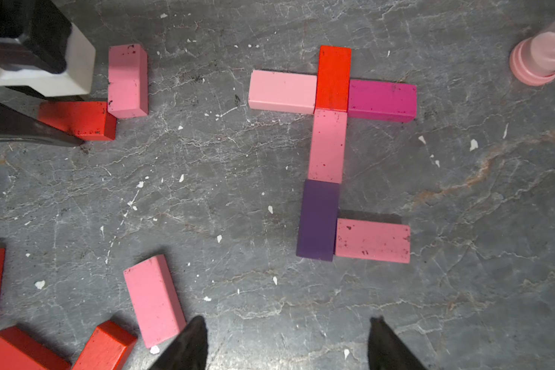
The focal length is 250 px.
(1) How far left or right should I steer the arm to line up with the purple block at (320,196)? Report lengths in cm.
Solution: 2.3 centimetres to the right
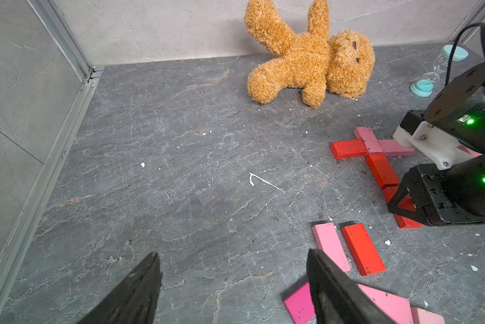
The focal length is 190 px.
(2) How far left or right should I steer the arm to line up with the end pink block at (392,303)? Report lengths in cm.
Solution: 19.3 centimetres to the right
